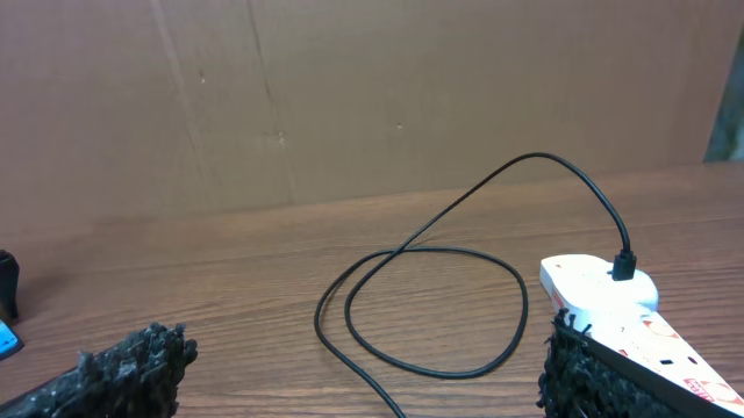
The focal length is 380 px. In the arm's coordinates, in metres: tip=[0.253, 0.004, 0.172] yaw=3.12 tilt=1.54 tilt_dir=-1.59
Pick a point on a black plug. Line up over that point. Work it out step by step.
Black plug: pixel (623, 267)
Where the gripper would land: below the picture
Gap right in the picture ≈ 0.178 m
Gap up in the picture ≈ 0.164 m
Picture right, in the arm's axes = (cos(yaw), sin(yaw)) = (cos(3.12), sin(3.12)) = (-1.000, 0.022)
Picture up, in the arm's axes = (-sin(yaw), cos(yaw)) = (-0.022, -1.000)
Move = gap right × picture right + gap up × picture up = 0.178 × (-1.000, 0.022) + 0.164 × (-0.022, -1.000) = (-0.182, -0.160) m
Goal = tip + move = (0.253, 0.004) + (-0.182, -0.160) = (0.071, -0.156) m
Length of the move = √((-0.182)² + (-0.160)²) = 0.242 m
Lined up before moving (within 0.02 m)? 0.242 ≥ 0.02, so no
